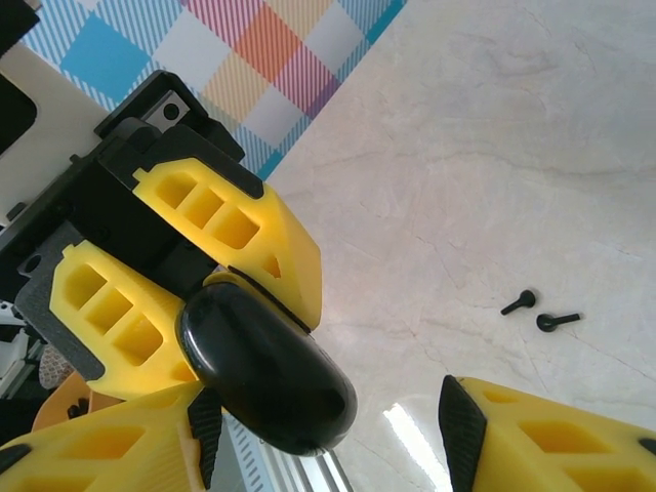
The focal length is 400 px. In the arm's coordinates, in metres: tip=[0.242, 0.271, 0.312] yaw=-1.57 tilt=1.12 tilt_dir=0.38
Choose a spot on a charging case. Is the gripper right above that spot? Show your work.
Charging case: pixel (267, 369)
Where the gripper would land: (329, 399)
Offset right in the image ≈ 0.000 m
Offset up in the image ≈ 0.003 m
Image right, in the arm's axes = (cos(yaw), sin(yaw)) = (cos(-1.57), sin(-1.57)) = (0.001, -1.000)
Image up, in the arm's axes = (-sin(yaw), cos(yaw)) = (1.000, 0.001)
Move = offset right × image right + offset up × image up = 0.000 × (0.001, -1.000) + 0.003 × (1.000, 0.001) = (0.003, 0.000) m
New position = tip + move = (0.242, 0.271) + (0.003, 0.000) = (0.245, 0.271) m
Distance to move = √(0.003² + 0.000²) = 0.003 m
Lined up (within 0.02 m)? 0.003 < 0.02, so yes
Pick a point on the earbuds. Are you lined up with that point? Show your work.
Earbuds: pixel (519, 301)
Where the gripper would land: (329, 399)
Offset right in the image ≈ -0.007 m (measured parallel to the ground, though from here the point appears right of the landing spot)
Offset up in the image ≈ 0.124 m
Image right, in the arm's axes = (cos(yaw), sin(yaw)) = (cos(-1.57), sin(-1.57)) = (0.001, -1.000)
Image up, in the arm's axes = (-sin(yaw), cos(yaw)) = (1.000, 0.001)
Move = offset right × image right + offset up × image up = -0.007 × (0.001, -1.000) + 0.124 × (1.000, 0.001) = (0.124, 0.007) m
New position = tip + move = (0.242, 0.271) + (0.124, 0.007) = (0.366, 0.278) m
Distance to move = √(0.124² + 0.007²) = 0.124 m
Lined up (within 0.02 m)? 0.124 ≥ 0.02, so no
